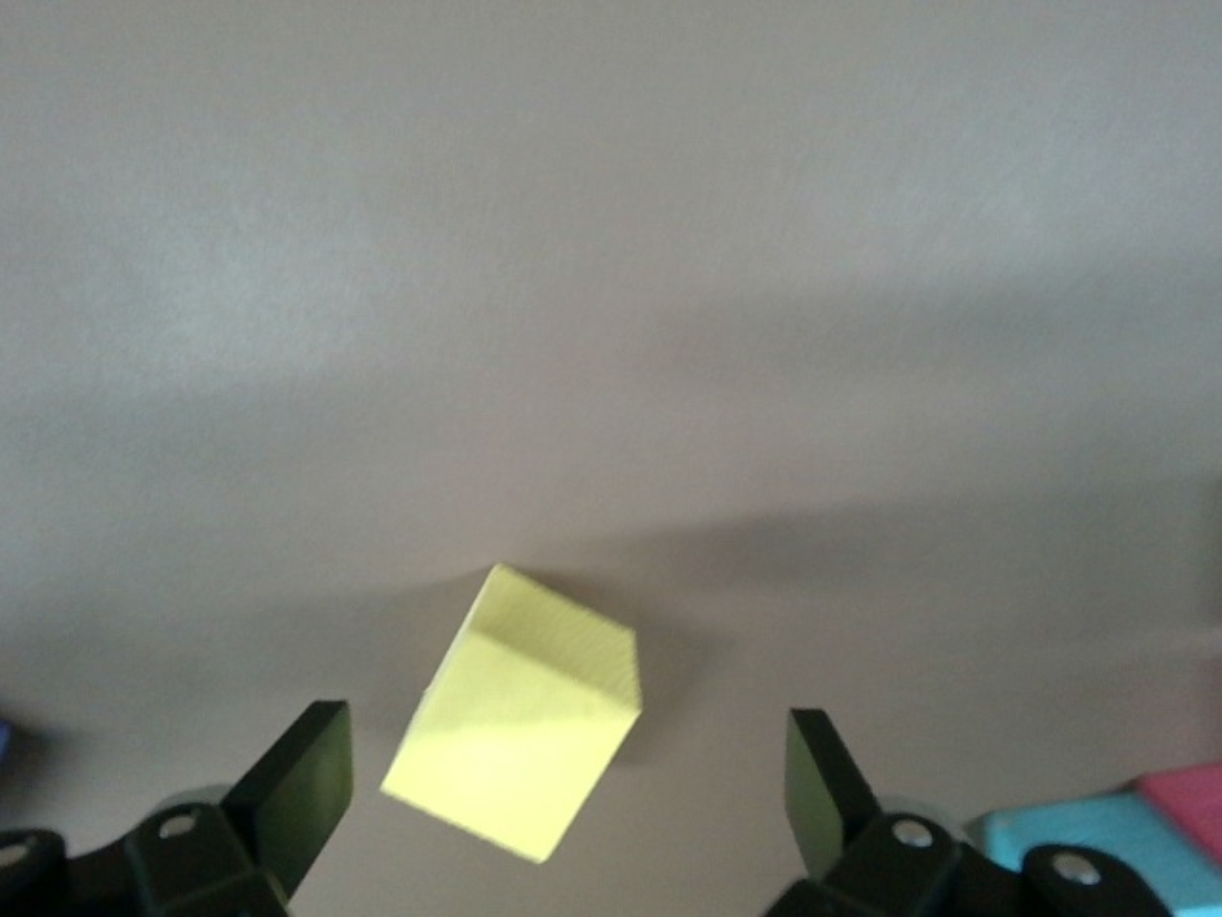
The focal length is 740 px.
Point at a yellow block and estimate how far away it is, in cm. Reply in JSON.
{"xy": [527, 707], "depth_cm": 22.9}
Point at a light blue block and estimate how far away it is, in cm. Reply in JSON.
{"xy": [1117, 826], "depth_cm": 28.6}
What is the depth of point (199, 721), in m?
0.293
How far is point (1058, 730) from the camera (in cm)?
29.6
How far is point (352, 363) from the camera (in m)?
0.263
